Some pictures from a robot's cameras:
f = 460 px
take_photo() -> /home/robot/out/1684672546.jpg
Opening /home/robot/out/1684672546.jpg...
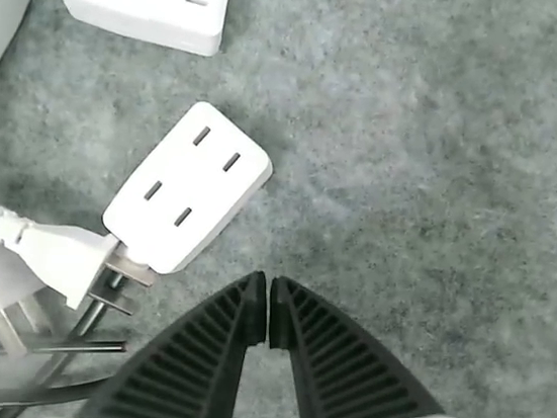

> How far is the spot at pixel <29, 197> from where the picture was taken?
Close to 0.158 metres.
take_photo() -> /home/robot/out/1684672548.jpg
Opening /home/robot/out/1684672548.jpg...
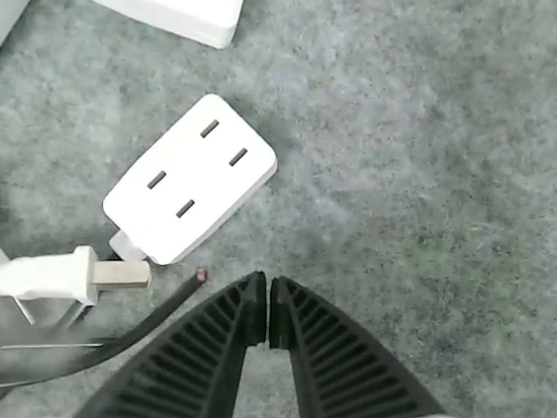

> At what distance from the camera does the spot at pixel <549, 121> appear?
That's 0.166 metres.
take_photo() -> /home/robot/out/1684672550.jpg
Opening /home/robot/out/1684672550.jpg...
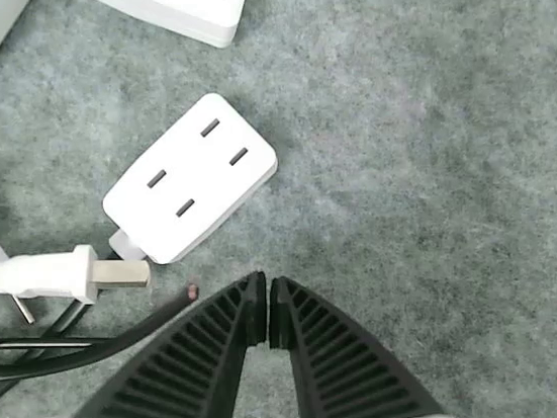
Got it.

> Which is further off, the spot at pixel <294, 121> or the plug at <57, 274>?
The spot at pixel <294, 121> is deeper.
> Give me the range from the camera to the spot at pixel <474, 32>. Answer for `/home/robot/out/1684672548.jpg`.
I'd estimate 0.167 metres.
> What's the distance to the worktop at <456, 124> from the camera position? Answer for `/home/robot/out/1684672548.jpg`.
That's 0.164 metres.
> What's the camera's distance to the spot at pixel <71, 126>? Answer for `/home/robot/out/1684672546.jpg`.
0.160 metres.
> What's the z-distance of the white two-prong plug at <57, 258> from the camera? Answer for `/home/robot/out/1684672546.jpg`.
The camera is 0.138 metres from the white two-prong plug at <57, 258>.
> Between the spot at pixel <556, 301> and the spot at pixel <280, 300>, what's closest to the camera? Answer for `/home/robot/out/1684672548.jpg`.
It looks like the spot at pixel <280, 300> is nearer.
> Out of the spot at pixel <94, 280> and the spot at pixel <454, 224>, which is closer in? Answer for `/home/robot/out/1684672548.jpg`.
The spot at pixel <94, 280>, by the look of it.
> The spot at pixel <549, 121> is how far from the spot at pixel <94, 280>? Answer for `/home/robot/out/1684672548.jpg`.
They're about 0.165 metres apart.
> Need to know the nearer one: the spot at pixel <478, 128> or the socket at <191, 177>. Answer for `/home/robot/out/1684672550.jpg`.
Looks like the socket at <191, 177>.
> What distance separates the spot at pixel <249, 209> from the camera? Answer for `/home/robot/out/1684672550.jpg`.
The camera is 0.158 metres from the spot at pixel <249, 209>.
